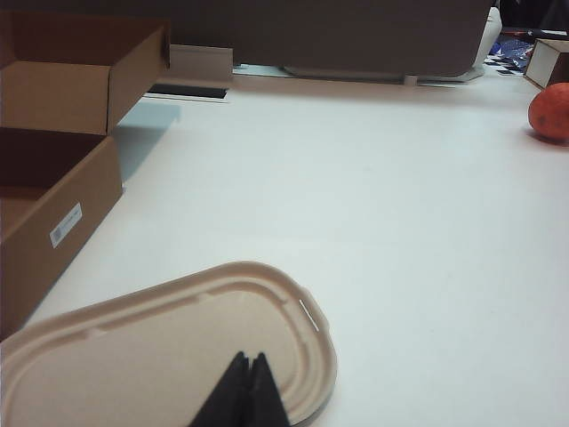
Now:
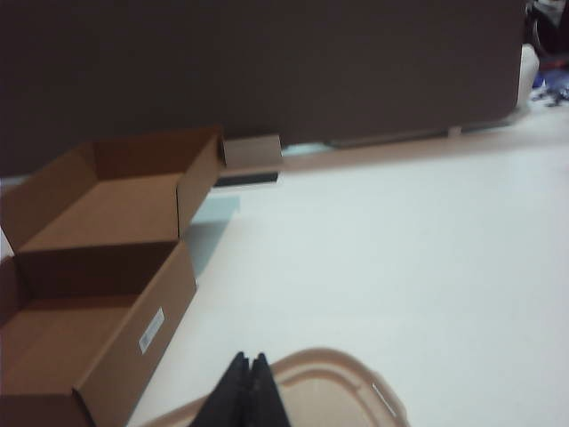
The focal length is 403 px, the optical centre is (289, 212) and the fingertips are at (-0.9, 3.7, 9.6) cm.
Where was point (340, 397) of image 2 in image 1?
[266, 309]
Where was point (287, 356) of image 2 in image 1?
[215, 267]
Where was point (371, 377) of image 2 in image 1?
[299, 294]
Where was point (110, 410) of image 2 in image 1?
[11, 300]
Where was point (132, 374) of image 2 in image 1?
[39, 267]
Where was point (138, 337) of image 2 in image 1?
[49, 229]
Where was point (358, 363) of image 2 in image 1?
[288, 279]
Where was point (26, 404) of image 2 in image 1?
out of view
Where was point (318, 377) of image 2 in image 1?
[245, 289]
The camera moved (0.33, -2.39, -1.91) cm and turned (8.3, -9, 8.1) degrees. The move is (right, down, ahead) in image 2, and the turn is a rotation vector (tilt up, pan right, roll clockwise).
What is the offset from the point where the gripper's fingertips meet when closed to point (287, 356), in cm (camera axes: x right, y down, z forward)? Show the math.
In image 1: (215, 267)
Lens distortion: small
Without the rotation = (215, 267) rotated by (-8.3, 9, -8.1) degrees = (290, 332)
Disparity in y = 332 − 356 = -24 px
Pixels from centre = 332 − 212 = 120 px
Depth = (focal length × move down − pixels from centre × move ahead) / disparity = (403 × (-2.39) − 120 × (-1.91)) / (-24) = (-963.17 − (-229.2)) / (-24) = -733.97 / (-24) = 30.6 cm
Right of the camera = (x − centre x) × depth / focal length = (287 − 289) × 30.6 / 403 = -0.2 cm
Down from the camera = (y − centre y) × depth / focal length = (356 − 212) × 30.6 / 403 = 10.9 cm
From the fingertips = (right, down, depth) − fingertips = (-0.2, 10.9, 30.6) − (-0.9, 3.7, 9.6) = (0.7, 7.2, 21.0) cm
Between the fingers? no
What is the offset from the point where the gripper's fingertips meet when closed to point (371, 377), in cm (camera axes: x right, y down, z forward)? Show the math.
In image 1: (299, 294)
Lens distortion: small
Without the rotation = (299, 294) rotated by (-8.3, 9, -8.1) degrees = (381, 352)
Disparity in y = 352 − 377 = -25 px
Pixels from centre = 352 − 212 = 140 px
Depth = (focal length × move down − pixels from centre × move ahead) / disparity = (403 × (-2.39) − 140 × (-1.91)) / (-25) = (-963.17 − (-267.4)) / (-25) = -695.77 / (-25) = 27.8 cm
Right of the camera = (x − centre x) × depth / focal length = (371 − 289) × 27.8 / 403 = 5.7 cm
Down from the camera = (y − centre y) × depth / focal length = (377 − 212) × 27.8 / 403 = 11.4 cm
From the fingertips = (right, down, depth) − fingertips = (5.7, 11.4, 27.8) − (-0.9, 3.7, 9.6) = (6.6, 7.7, 18.2) cm
Between the fingers? no
